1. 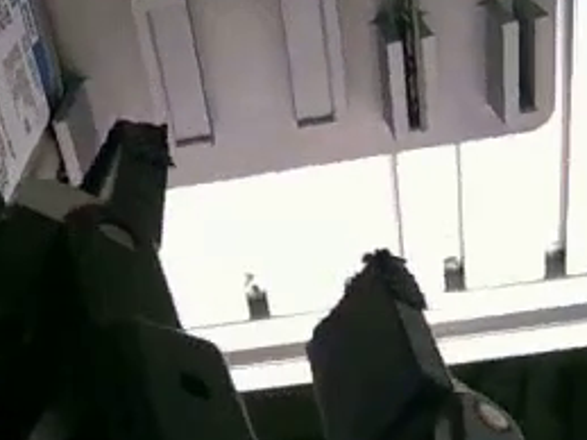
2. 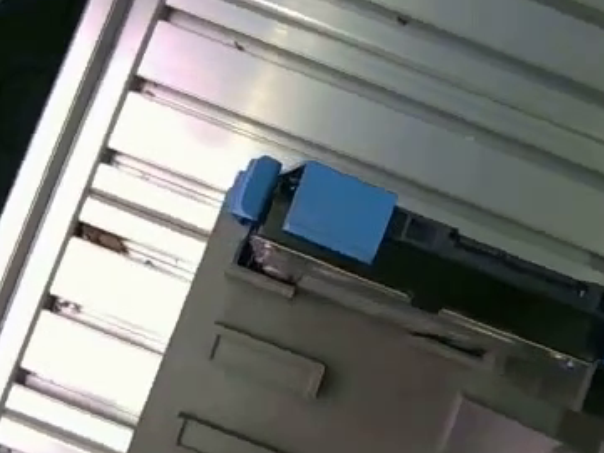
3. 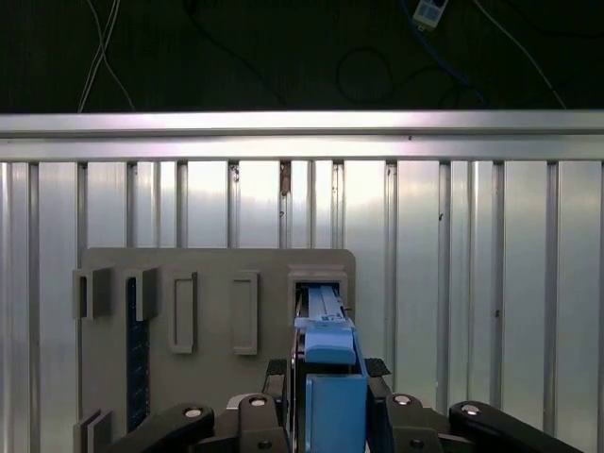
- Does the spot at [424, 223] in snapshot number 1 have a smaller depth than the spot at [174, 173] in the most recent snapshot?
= No.
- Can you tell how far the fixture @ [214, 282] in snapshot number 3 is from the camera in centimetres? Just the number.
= 27.9
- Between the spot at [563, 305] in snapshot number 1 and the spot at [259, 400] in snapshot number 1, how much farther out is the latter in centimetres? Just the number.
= 100.5
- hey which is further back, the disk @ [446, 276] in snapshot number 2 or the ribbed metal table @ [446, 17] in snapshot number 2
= ribbed metal table
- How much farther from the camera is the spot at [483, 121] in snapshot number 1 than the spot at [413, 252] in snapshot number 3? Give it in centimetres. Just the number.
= 4.8
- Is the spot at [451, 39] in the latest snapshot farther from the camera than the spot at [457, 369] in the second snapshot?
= Yes.
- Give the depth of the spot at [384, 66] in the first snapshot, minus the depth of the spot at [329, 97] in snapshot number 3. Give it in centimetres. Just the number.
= -81.1
